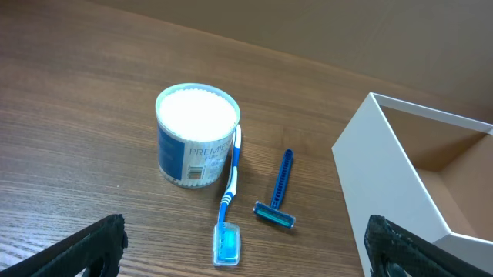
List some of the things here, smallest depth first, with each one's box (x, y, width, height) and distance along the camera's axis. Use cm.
- blue disposable razor: [213, 125, 28, 141], 22.9 cm
- cotton swab container: [156, 83, 84, 105], 22.9 cm
- blue disposable razor: [253, 149, 43, 80], 25.6 cm
- white box: [332, 93, 161, 183], 39.5 cm

